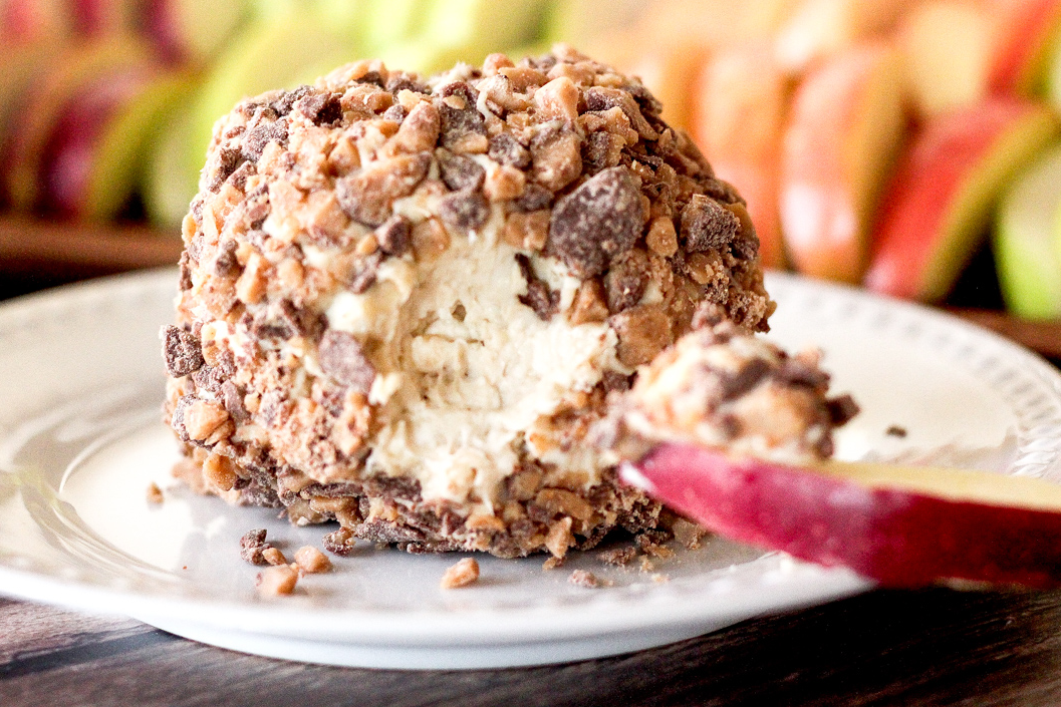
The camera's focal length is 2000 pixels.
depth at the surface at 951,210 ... 49 centimetres
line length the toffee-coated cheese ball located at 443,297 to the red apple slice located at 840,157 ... 19 centimetres
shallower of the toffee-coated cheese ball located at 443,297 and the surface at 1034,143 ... the toffee-coated cheese ball located at 443,297
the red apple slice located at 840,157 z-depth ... 49 centimetres
